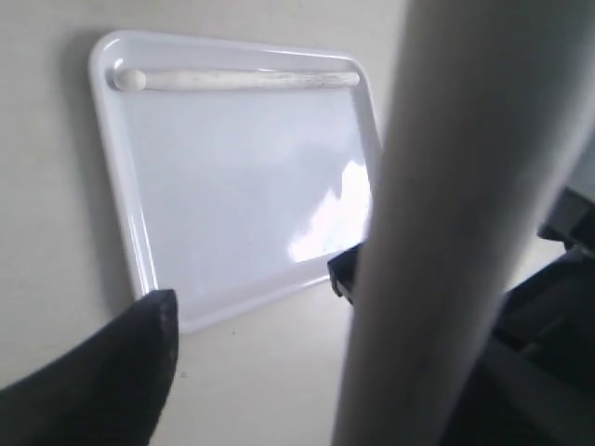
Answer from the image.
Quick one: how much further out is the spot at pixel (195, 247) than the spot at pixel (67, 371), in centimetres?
Roughly 23.3 cm.
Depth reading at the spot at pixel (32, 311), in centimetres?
Roughly 24.6 cm.
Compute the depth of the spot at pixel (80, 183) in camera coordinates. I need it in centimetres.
Roughly 27.1 cm.
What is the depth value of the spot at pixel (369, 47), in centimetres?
Roughly 47.0 cm.
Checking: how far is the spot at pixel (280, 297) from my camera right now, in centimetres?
Roughly 34.6 cm.
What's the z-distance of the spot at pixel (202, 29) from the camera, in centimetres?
Roughly 34.1 cm.
